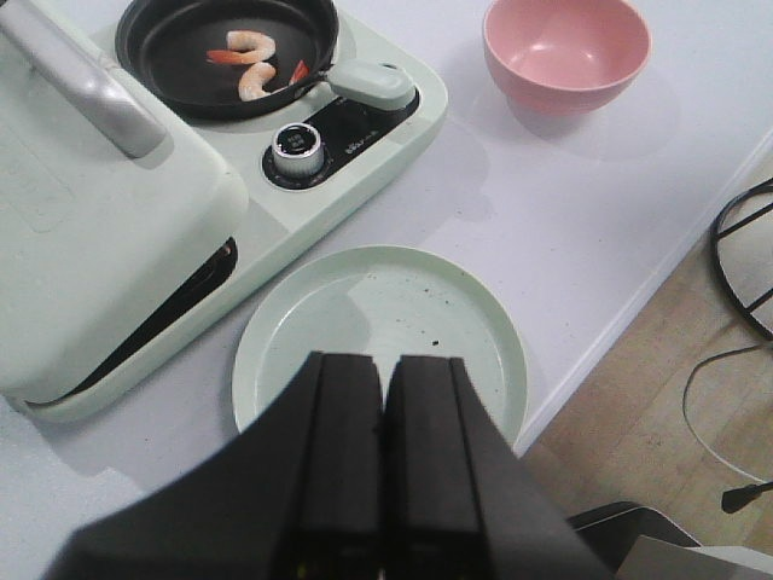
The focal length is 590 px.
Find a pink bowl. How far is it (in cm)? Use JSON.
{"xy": [562, 57], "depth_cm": 52.2}
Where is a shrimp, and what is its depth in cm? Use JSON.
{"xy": [259, 73], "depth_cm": 45.1}
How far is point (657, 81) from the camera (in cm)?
54.2
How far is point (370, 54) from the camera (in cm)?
46.8
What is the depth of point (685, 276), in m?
1.418
